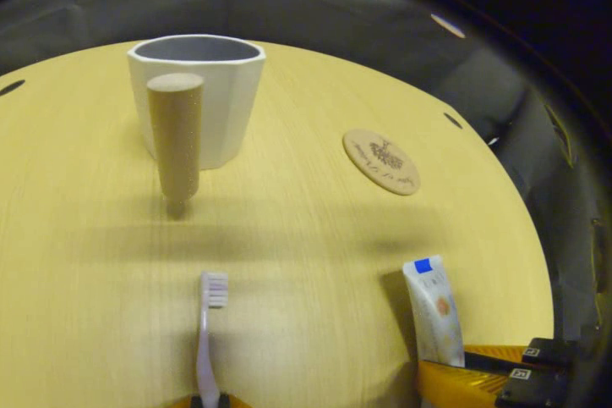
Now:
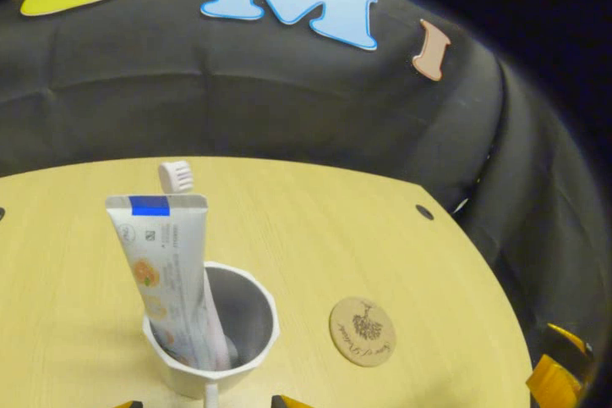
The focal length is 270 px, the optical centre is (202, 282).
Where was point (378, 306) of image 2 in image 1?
[397, 146]
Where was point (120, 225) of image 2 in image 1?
moved
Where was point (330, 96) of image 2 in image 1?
[350, 6]
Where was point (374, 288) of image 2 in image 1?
[392, 137]
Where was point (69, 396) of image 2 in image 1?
[55, 176]
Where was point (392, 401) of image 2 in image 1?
[420, 239]
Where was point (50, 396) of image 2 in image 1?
[36, 180]
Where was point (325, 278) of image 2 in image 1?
[339, 115]
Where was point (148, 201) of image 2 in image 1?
moved
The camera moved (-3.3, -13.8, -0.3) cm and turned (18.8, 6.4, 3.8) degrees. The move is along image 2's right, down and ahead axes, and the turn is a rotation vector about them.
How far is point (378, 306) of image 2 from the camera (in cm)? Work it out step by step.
Same point in image 1: (397, 146)
Lens distortion: too large to triangulate
Estimated depth ≈ 29.0 cm
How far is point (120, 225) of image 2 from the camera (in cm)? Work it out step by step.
Same point in image 1: it moved, so can't triangulate
Estimated depth ≈ 10.7 cm
